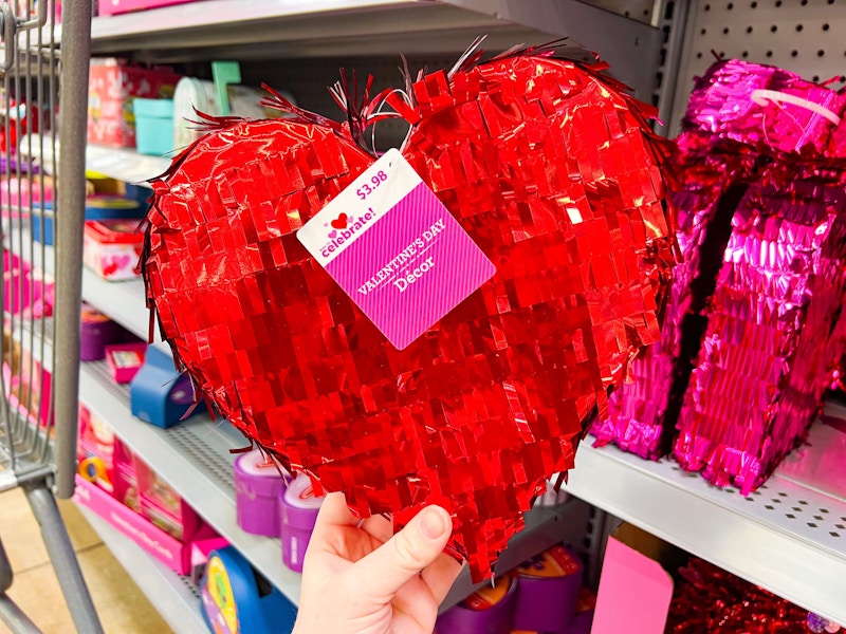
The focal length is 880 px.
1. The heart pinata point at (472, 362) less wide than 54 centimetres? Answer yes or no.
Yes
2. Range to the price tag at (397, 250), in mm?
About 499 millimetres.
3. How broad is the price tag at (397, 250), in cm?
Probably around 7 centimetres.
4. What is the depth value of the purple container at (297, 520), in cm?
84 centimetres from the camera.
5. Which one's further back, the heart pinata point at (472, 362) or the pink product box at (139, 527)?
The pink product box sits farther back.
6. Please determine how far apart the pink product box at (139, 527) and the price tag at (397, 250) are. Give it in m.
Roughly 0.79 metres in a straight line.
